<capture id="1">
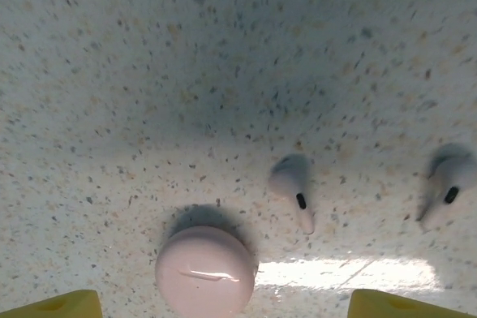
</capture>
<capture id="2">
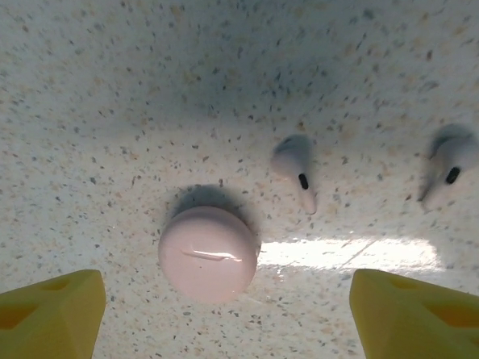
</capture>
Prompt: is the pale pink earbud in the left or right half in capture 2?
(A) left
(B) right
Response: B

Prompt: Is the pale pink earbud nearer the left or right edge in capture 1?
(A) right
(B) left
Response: A

